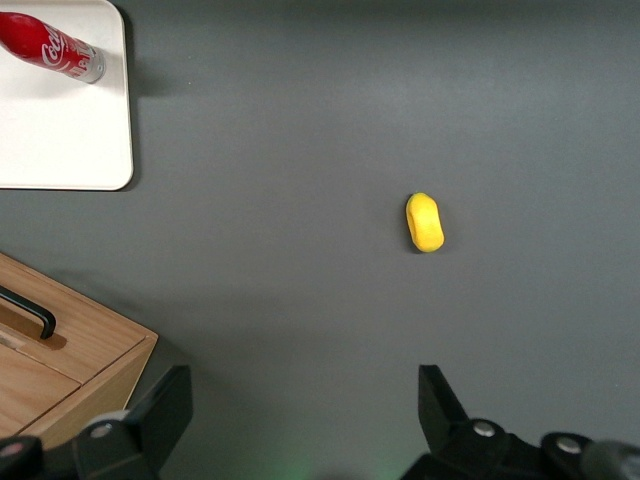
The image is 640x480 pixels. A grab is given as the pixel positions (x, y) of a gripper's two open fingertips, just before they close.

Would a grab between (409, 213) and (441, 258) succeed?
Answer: No

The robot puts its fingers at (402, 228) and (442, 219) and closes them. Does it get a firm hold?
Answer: Yes

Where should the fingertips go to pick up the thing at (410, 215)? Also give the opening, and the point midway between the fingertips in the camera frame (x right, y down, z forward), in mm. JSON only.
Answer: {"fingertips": [[401, 227], [443, 217]], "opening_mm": 61, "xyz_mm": [139, -26, 550]}

